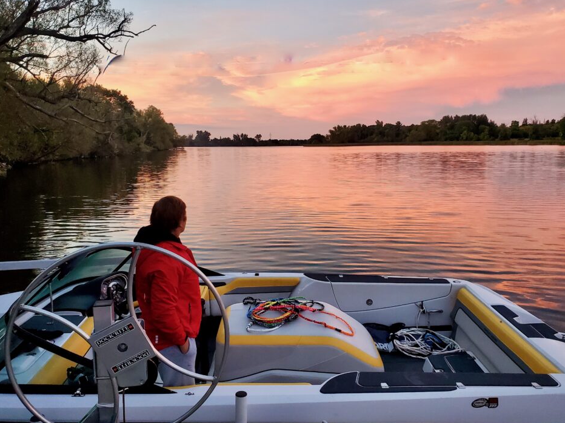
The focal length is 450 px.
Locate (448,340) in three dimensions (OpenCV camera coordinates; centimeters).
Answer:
(134, 105, 363)

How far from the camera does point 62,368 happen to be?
8.71ft

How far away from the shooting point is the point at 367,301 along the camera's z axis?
401cm

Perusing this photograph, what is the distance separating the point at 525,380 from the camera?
2474mm

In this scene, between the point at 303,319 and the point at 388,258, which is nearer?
the point at 303,319

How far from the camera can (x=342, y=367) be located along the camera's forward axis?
293 cm

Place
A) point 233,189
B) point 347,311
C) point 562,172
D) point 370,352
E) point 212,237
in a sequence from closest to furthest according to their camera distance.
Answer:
1. point 370,352
2. point 347,311
3. point 212,237
4. point 233,189
5. point 562,172

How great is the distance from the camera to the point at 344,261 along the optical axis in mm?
9407

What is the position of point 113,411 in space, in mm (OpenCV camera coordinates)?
(-720, 851, 1890)

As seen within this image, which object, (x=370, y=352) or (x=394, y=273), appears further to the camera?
(x=394, y=273)

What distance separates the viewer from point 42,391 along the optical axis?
94.0 inches

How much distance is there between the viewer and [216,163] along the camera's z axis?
5239 centimetres

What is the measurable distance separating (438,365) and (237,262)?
6.53 meters

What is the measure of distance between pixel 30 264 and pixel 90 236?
8855mm

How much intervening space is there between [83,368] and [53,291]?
77 centimetres

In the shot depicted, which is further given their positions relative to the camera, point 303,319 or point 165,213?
point 303,319

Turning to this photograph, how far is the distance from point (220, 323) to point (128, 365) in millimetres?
1545

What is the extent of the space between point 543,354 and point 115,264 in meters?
2.99

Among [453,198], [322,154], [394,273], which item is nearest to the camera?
[394,273]

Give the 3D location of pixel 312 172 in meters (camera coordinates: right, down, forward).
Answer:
(2.20, -2.85, 33.10)

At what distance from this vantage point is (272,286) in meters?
4.17

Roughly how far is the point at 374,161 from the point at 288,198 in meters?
29.0

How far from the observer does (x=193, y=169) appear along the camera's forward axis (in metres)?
41.1
